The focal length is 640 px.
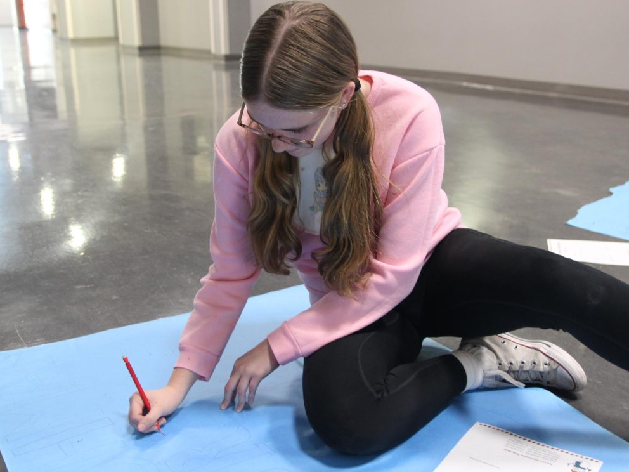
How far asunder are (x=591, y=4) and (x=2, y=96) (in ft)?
13.5

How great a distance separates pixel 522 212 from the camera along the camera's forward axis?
213 centimetres

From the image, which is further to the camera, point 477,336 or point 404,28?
point 404,28

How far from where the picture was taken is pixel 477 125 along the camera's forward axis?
11.7 ft

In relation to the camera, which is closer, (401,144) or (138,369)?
(401,144)

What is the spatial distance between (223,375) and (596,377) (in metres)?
0.71

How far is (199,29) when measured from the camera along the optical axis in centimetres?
824

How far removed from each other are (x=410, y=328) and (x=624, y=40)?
3749 millimetres

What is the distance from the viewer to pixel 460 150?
301 centimetres

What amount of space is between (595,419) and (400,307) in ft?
1.25

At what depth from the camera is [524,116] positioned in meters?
3.85

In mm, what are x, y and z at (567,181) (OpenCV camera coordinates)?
(963, -207, 2491)

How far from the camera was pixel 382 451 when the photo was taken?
1.02 m

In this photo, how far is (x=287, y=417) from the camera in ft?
3.61

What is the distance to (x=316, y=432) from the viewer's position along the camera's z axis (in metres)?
1.02

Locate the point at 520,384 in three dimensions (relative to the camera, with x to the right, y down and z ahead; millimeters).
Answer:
(366, 264, 1166)

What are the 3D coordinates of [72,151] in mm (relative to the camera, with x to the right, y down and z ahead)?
(-1143, -400, 2996)

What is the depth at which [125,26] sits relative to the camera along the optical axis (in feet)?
31.0

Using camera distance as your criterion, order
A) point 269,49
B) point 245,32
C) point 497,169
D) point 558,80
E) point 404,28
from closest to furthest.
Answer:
point 269,49
point 497,169
point 558,80
point 404,28
point 245,32

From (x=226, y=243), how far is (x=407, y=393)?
379 millimetres

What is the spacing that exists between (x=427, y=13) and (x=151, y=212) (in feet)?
12.8

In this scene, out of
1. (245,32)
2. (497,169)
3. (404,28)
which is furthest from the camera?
(245,32)
